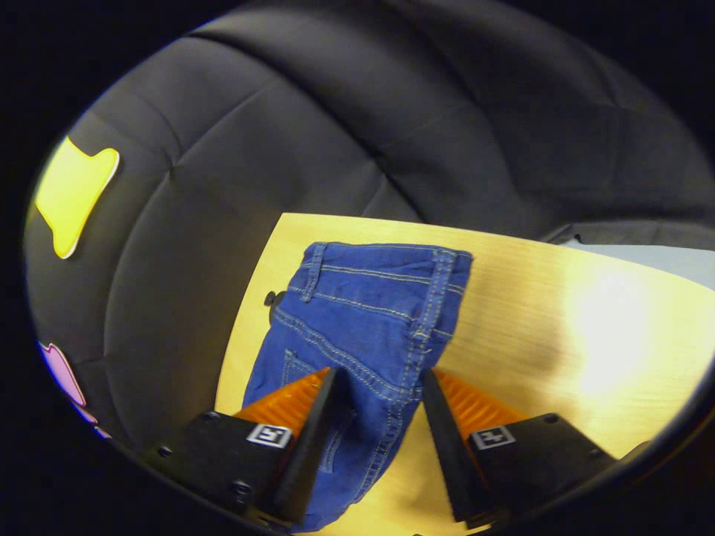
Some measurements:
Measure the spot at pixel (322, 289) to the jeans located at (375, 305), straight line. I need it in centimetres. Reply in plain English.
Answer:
Around 6.0 centimetres, point to point.
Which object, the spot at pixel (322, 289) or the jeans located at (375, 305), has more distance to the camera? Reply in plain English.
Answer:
Probably the spot at pixel (322, 289).
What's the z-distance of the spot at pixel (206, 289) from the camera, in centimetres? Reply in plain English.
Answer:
32.0 centimetres or so.
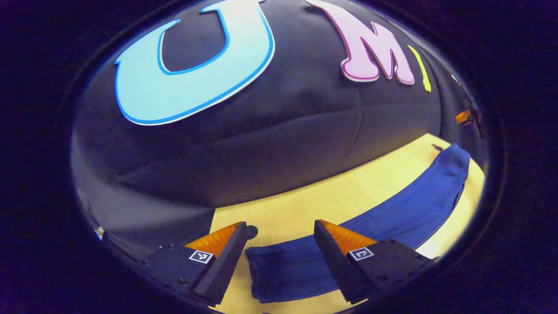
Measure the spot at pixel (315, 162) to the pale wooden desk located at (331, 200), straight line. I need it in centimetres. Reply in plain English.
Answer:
Around 14.6 centimetres, point to point.
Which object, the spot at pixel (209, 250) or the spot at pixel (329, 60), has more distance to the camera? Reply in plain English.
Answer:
Probably the spot at pixel (329, 60).
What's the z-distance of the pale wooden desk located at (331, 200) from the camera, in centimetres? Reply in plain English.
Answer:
39.3 centimetres or so.
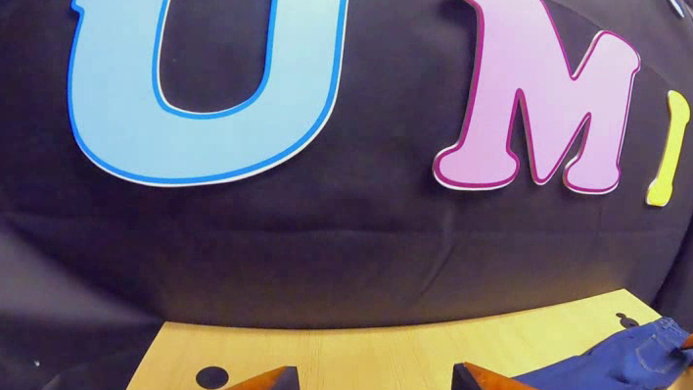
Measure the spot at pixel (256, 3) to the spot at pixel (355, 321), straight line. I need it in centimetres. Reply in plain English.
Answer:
Around 49.8 centimetres, point to point.
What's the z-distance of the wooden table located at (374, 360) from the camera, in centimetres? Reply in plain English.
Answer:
41.2 centimetres or so.
